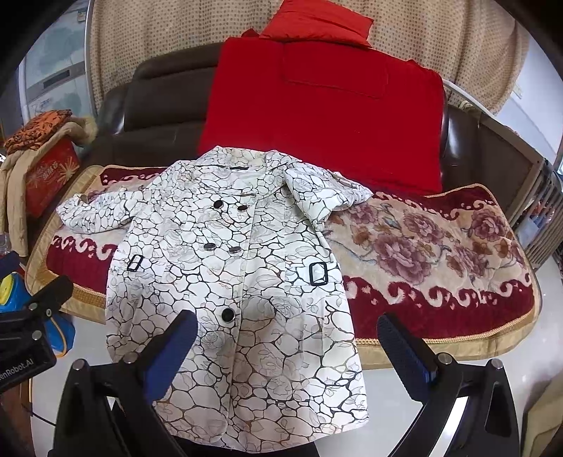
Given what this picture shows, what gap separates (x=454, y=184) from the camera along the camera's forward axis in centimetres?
62.8

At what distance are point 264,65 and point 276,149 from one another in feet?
1.100

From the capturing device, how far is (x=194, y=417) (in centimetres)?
19.5

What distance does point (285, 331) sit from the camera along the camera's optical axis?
0.938 ft

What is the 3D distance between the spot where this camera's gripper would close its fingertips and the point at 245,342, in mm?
181

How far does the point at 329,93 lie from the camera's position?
0.580 m

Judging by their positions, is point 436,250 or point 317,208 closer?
point 317,208

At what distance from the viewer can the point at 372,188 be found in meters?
0.605

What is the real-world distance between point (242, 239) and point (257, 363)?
0.233 meters

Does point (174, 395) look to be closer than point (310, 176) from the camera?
Yes

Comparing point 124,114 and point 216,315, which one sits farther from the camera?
point 124,114

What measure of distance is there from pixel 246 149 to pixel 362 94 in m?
0.450

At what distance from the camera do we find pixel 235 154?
0.626 metres

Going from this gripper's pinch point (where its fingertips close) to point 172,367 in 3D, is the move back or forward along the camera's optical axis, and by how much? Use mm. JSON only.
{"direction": "back", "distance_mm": 55}

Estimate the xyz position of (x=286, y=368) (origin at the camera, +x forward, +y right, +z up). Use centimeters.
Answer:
(26.1, 0.2, -16.5)

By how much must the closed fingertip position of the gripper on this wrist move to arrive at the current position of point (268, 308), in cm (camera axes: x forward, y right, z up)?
(17.1, -2.6, -5.2)

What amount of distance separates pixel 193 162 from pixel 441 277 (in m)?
0.708

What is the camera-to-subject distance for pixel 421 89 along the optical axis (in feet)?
1.754

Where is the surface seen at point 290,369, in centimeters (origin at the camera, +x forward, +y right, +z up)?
(26.1, 0.6, -16.8)

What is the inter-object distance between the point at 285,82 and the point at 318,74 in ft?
0.388

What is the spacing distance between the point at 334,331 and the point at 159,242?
358 mm

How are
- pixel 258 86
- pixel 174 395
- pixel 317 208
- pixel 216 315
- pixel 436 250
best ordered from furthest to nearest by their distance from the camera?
pixel 258 86
pixel 436 250
pixel 317 208
pixel 216 315
pixel 174 395

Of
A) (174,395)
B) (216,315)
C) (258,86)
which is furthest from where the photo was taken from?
(258,86)

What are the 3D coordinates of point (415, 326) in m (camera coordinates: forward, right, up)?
(0.332, 0.244, -0.149)

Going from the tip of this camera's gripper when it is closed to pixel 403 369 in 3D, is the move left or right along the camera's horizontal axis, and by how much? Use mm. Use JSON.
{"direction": "right", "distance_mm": 51}

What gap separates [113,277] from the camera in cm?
32.4

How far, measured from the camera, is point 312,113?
608 millimetres
